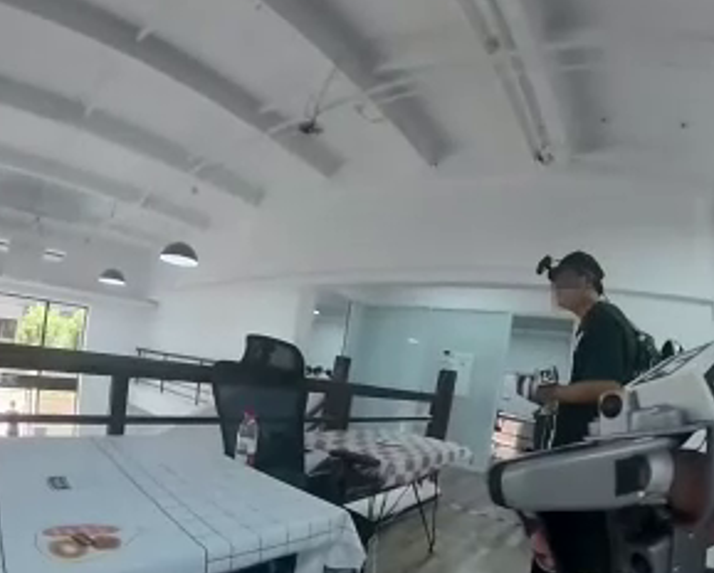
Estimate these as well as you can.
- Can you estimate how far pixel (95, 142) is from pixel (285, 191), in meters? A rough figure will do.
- 2.60 meters
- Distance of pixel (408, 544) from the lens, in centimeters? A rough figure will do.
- 207 centimeters
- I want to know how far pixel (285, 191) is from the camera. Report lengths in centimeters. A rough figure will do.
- 557 centimeters
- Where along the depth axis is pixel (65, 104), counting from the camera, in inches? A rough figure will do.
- 144 inches
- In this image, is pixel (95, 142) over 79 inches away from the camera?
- yes
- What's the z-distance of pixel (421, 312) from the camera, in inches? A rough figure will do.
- 207 inches
